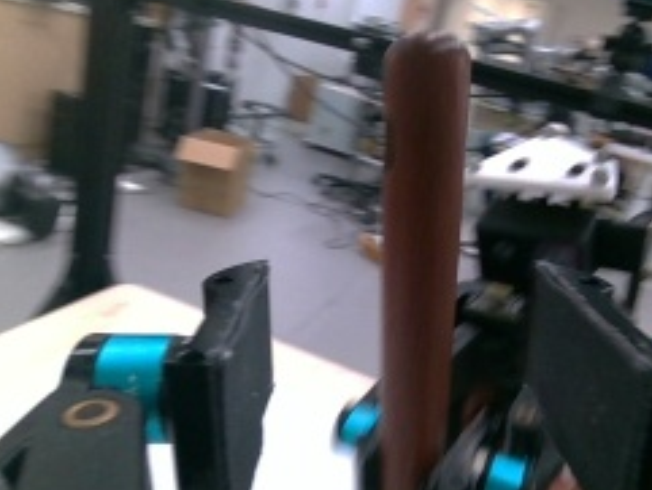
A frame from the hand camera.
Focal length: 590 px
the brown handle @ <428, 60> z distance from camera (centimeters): 9.2
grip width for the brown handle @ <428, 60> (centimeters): 1.5
